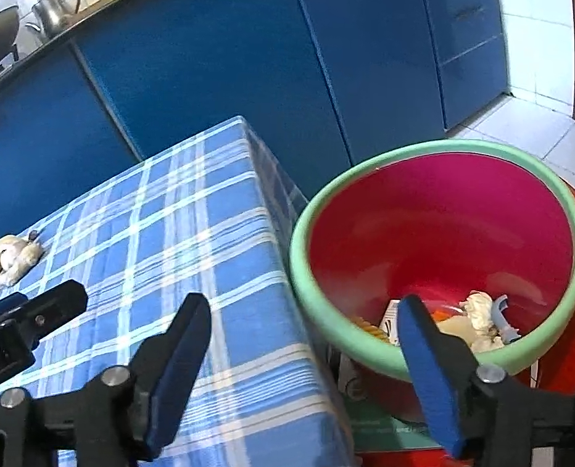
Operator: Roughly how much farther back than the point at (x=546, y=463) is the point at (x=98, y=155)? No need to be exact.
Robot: 27 cm
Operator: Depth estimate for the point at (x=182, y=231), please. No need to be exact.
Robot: 36 cm
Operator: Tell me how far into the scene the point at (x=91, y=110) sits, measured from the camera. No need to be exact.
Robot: 64 cm
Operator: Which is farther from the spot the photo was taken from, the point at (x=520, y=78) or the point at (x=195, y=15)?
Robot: the point at (x=520, y=78)
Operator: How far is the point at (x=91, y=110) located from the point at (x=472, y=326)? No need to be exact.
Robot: 73 cm
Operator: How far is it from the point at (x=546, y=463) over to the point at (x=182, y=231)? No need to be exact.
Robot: 65 cm
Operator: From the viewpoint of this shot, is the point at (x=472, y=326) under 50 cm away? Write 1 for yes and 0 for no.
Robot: 1
